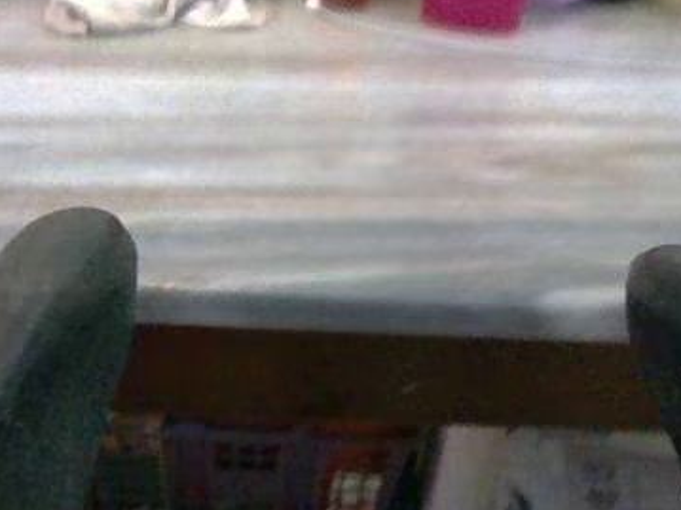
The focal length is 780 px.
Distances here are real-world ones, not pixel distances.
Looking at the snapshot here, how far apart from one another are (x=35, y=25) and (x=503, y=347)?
0.35 metres

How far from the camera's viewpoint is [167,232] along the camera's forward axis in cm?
26.8

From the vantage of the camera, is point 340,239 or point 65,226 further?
point 340,239

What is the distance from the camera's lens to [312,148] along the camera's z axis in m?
0.34

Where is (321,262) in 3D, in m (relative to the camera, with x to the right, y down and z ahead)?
(-0.006, 0.002, 0.264)

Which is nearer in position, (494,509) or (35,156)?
(35,156)

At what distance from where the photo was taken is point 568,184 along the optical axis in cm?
33.5

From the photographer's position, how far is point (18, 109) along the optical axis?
0.34 metres

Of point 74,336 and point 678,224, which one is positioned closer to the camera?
point 74,336

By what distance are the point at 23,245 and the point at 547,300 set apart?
21.3 cm

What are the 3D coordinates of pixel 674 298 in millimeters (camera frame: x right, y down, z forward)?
(40, 5, 93)

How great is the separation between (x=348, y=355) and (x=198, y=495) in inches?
30.08

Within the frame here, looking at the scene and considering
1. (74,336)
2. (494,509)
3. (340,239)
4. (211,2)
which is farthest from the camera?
(494,509)

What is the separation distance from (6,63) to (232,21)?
16.4 cm

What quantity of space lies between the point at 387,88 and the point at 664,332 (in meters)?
0.35

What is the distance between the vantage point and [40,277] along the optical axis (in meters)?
0.08

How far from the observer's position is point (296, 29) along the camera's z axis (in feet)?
1.68

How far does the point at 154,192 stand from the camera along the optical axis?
0.29 meters

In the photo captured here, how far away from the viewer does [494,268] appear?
0.27 metres

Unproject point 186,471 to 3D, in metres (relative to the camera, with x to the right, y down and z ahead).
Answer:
(-0.185, 0.259, 0.944)

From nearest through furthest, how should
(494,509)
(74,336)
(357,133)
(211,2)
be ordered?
(74,336) < (357,133) < (211,2) < (494,509)

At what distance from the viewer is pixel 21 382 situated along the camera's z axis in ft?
0.22

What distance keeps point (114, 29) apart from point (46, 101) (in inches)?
5.83
